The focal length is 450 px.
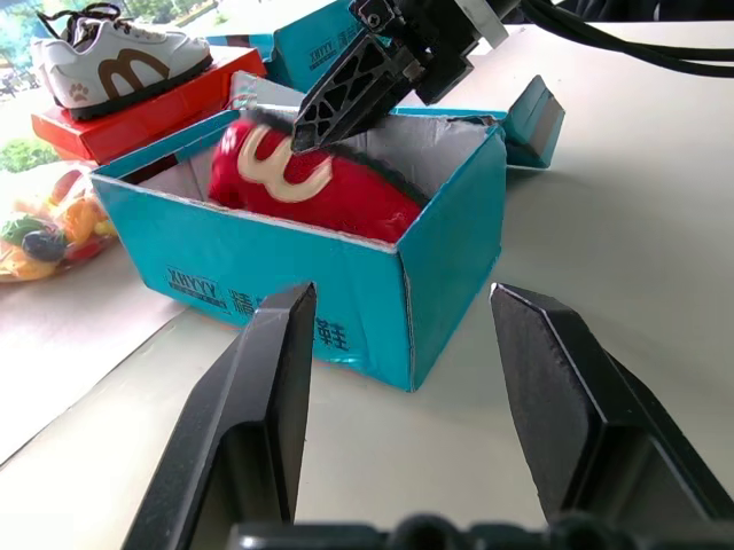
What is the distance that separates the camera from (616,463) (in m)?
0.06

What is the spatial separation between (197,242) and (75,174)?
0.19 meters

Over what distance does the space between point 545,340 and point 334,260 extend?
0.365 ft

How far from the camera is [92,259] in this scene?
0.35 metres

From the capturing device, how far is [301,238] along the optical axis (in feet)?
0.58

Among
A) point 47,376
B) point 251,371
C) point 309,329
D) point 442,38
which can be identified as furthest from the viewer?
point 47,376

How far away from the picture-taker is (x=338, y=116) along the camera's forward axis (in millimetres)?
227

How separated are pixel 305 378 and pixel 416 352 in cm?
11.3

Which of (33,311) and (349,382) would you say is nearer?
(349,382)

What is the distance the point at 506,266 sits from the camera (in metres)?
0.27

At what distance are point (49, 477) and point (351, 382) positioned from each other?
0.498ft

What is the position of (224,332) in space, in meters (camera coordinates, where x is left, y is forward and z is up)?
(0.084, 0.262, -0.032)

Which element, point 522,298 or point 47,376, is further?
point 47,376

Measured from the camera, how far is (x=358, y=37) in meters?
0.20

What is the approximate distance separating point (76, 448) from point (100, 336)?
0.08 metres

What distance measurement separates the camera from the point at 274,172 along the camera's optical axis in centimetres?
24.8

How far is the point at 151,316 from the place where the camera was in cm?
28.7

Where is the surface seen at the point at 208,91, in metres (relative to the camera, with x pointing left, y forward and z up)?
(0.145, 0.407, 0.169)

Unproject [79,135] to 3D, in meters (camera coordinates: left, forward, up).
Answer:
(0.226, 0.349, 0.111)

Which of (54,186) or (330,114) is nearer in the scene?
(330,114)

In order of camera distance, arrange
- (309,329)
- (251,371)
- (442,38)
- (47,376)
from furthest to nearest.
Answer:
(47,376) > (442,38) > (309,329) > (251,371)

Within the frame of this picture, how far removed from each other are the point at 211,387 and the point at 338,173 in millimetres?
188

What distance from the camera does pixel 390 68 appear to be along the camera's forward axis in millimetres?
204
